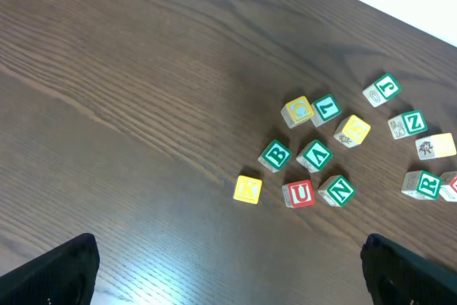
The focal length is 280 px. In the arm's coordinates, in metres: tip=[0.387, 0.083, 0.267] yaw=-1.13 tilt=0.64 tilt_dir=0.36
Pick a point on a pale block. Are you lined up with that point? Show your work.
Pale block: pixel (435, 146)
Going straight down, the gripper lands at: (213, 216)
Error right in the image: about 0.291 m
Error up in the image: about 0.093 m
Image right, in the arm's axes = (cos(yaw), sin(yaw)) = (cos(-1.13), sin(-1.13)) = (0.427, -0.904)
Image up, in the arm's axes = (-sin(yaw), cos(yaw)) = (0.904, 0.427)
Move = error right * image right + error up * image up = 0.291 * (0.427, -0.904) + 0.093 * (0.904, 0.427) = (0.208, -0.223) m
New position = tip + move = (0.387, 0.083) + (0.208, -0.223) = (0.595, -0.140) m
Distance to move = sqrt(0.208^2 + (-0.223)^2) = 0.305 m
Lined up (within 0.02 m)? 0.305 >= 0.02, so no
